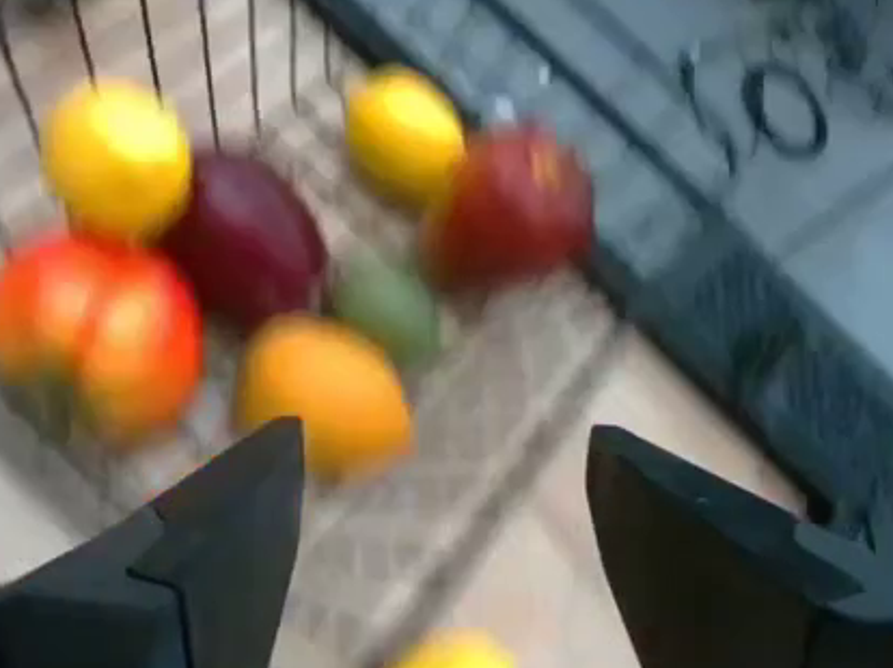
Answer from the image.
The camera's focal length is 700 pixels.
Along the approach direction, how far is the green fruit seen at x=380, y=296 past the fingertips? Tell me briefly.
Roughly 191 millimeters.

Measured only along the gripper's pointing direction, how far away from the fingertips is the yellow lemon seen at x=117, y=151? Answer in a sentence.
The yellow lemon seen at x=117, y=151 is 131 millimeters ahead.

Should the hand be moved left or right to match up with the green fruit seen at x=380, y=296? Tell me briefly.
Left, I think.

